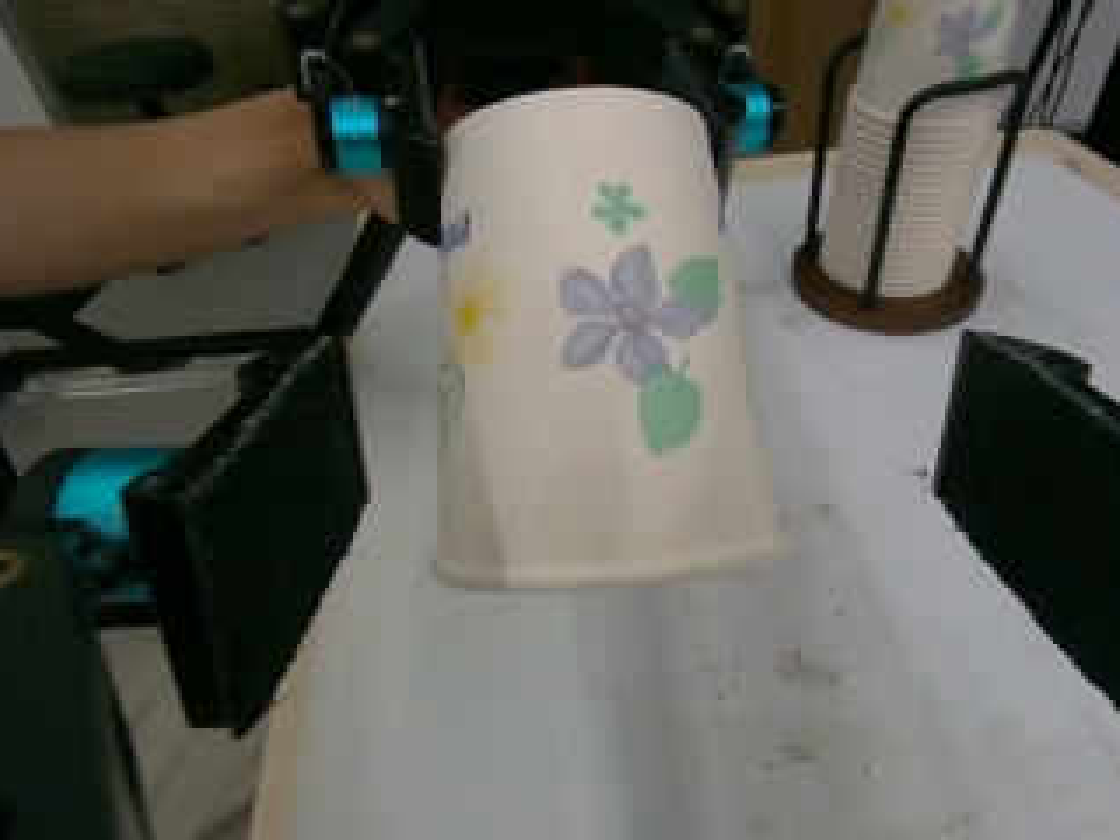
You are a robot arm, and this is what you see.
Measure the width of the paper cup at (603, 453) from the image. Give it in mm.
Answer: 51
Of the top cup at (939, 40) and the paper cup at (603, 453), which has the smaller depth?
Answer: paper cup
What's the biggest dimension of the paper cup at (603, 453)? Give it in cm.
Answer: 7.9
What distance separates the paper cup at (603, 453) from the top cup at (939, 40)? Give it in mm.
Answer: 316
